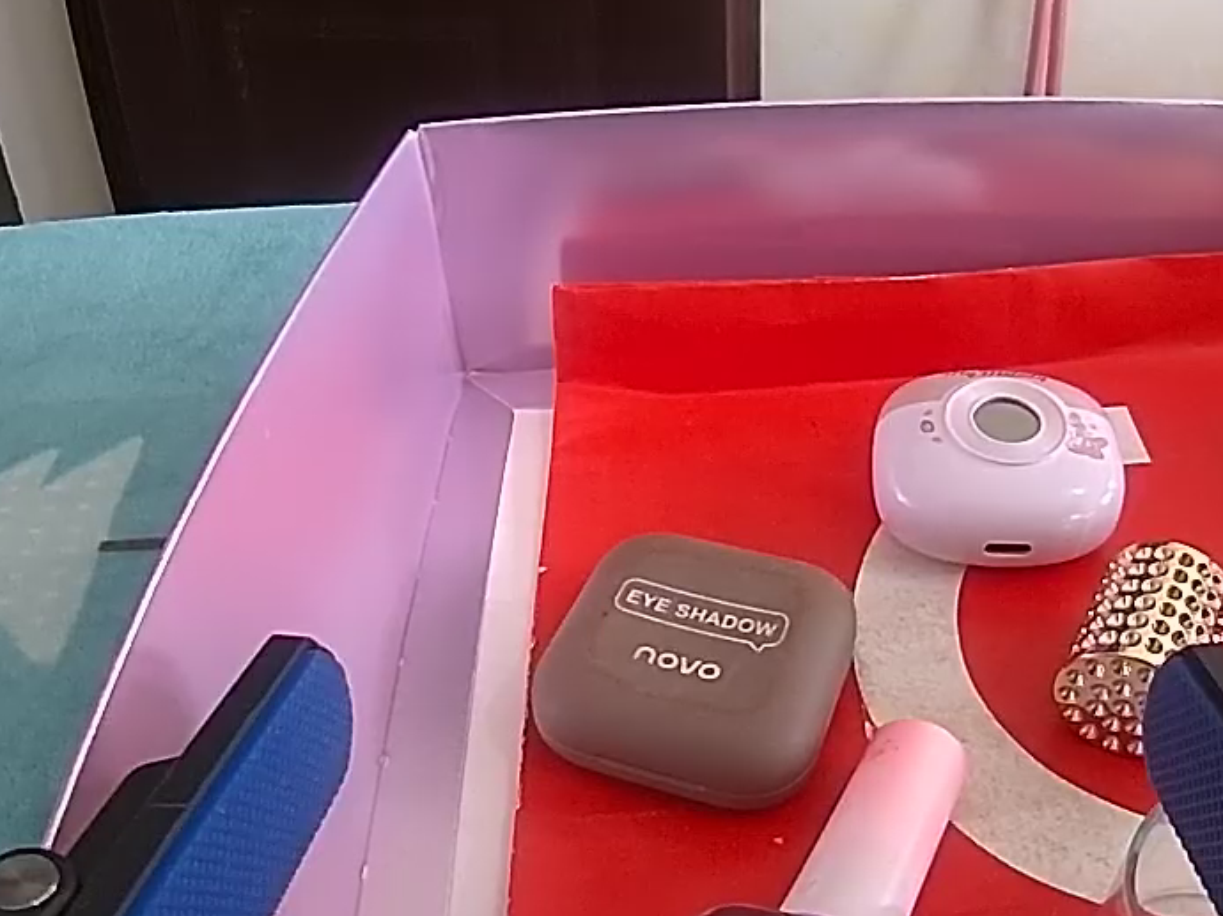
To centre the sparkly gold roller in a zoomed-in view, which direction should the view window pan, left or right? Right
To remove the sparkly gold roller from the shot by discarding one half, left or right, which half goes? Right
